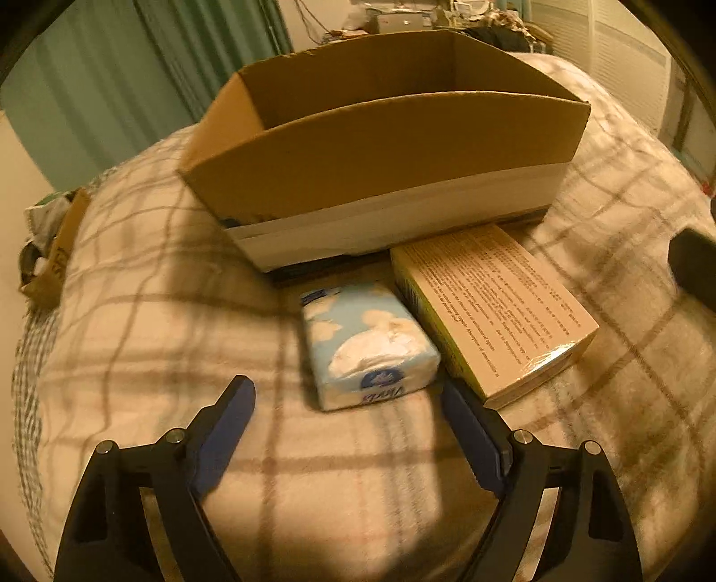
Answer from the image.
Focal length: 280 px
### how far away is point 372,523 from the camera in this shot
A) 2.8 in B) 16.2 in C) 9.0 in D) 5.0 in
A

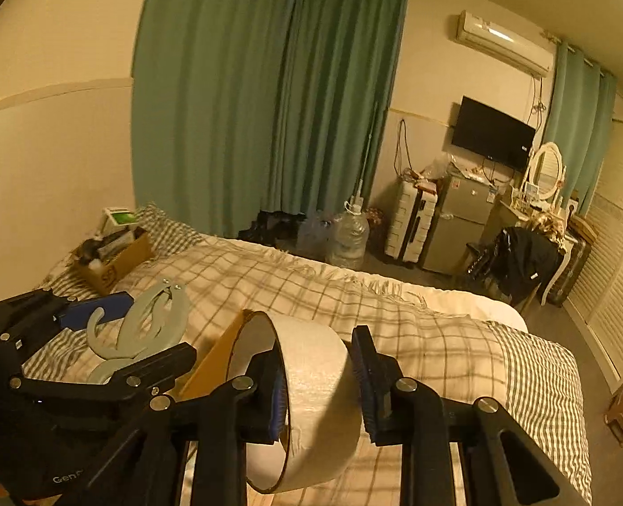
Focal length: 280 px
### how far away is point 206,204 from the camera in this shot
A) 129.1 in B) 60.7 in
B

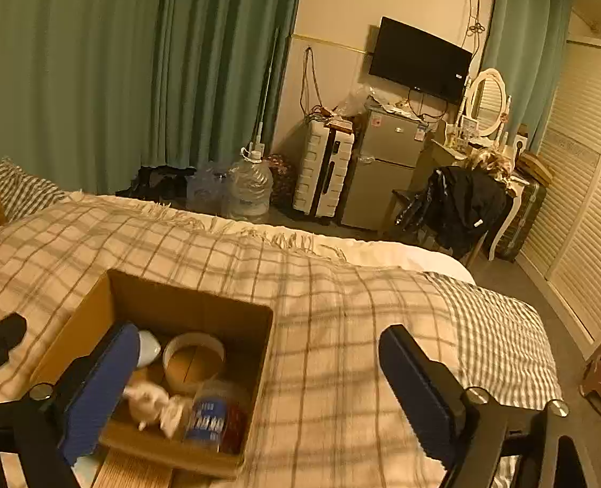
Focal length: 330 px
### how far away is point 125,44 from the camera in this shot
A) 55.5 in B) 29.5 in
A

